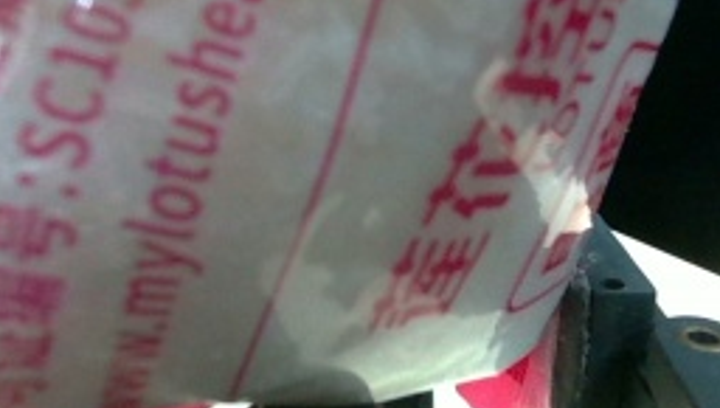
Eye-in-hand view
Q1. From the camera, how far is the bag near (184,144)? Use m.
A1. Looks like 0.046m.

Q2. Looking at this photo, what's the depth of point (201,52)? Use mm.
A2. Depth: 44mm.

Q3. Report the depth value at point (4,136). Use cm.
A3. 4.5cm.

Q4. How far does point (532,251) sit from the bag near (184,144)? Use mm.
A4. It comes to 36mm.

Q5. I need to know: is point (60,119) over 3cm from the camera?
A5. Yes

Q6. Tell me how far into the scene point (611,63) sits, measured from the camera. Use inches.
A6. Around 2.1in.

